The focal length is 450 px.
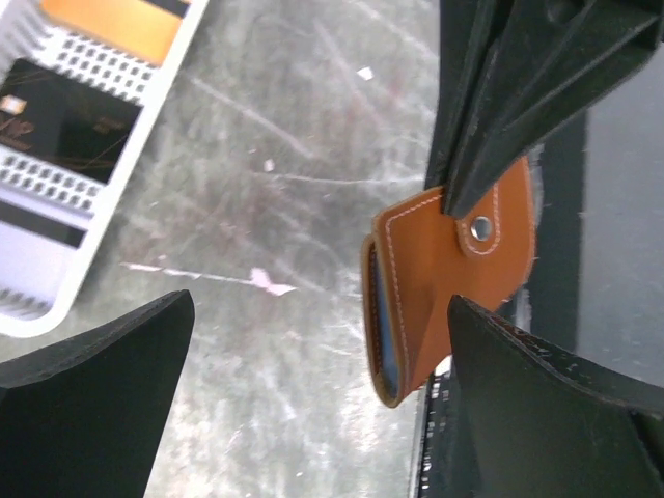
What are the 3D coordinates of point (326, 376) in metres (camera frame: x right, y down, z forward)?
(-0.004, 0.089, 0.314)

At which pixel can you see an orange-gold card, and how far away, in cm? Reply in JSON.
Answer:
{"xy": [120, 21], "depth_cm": 29.6}

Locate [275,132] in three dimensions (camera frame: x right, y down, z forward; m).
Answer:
(-0.041, -0.085, 0.326)

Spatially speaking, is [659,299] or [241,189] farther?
[659,299]

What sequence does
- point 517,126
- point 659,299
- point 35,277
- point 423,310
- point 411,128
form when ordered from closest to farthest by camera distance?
point 517,126
point 423,310
point 35,277
point 411,128
point 659,299

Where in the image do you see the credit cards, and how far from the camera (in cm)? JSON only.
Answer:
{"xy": [58, 119], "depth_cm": 28.2}

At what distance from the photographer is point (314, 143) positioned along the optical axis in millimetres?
331

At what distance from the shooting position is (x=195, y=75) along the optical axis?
31.8 centimetres

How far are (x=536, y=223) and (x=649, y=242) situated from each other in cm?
11.5

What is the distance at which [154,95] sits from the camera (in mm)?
274

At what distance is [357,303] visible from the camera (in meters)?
0.325

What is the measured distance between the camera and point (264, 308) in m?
0.310

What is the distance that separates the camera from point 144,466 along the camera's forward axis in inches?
4.55

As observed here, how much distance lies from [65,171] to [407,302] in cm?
24.1

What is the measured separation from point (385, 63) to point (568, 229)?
20.0cm

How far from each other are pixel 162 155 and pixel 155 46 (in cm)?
7.1

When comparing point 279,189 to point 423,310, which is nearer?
point 423,310

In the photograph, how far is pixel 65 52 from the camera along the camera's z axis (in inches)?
11.70

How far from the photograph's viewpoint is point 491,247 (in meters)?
0.176
